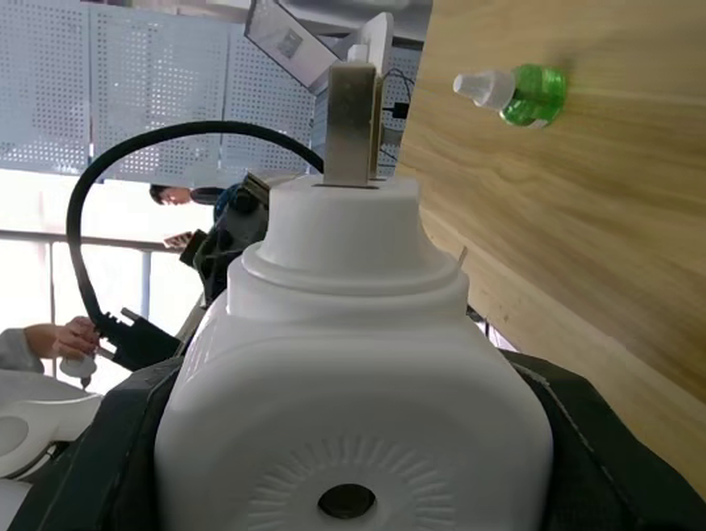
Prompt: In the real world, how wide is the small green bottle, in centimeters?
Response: around 3.8 centimetres

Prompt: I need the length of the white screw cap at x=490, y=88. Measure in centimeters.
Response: around 4.4 centimetres

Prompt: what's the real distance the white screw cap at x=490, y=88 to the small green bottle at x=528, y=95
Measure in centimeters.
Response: around 2.9 centimetres

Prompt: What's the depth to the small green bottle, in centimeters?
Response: around 37.7 centimetres

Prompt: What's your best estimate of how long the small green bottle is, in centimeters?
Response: around 6.9 centimetres

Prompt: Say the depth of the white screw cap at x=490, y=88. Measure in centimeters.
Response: around 37.6 centimetres

